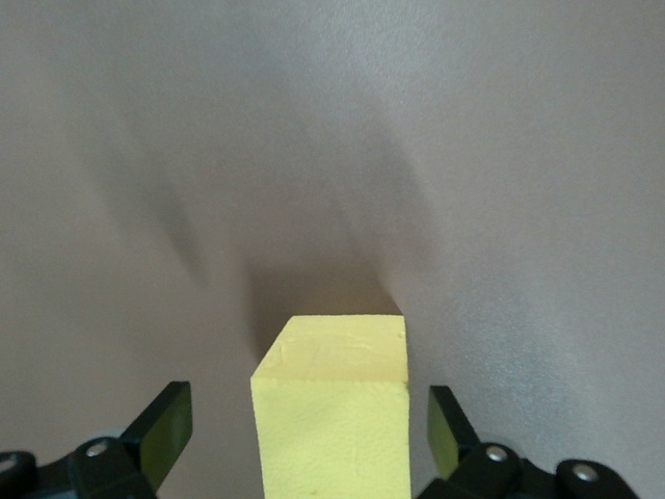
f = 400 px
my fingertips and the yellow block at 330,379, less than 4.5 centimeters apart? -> yes
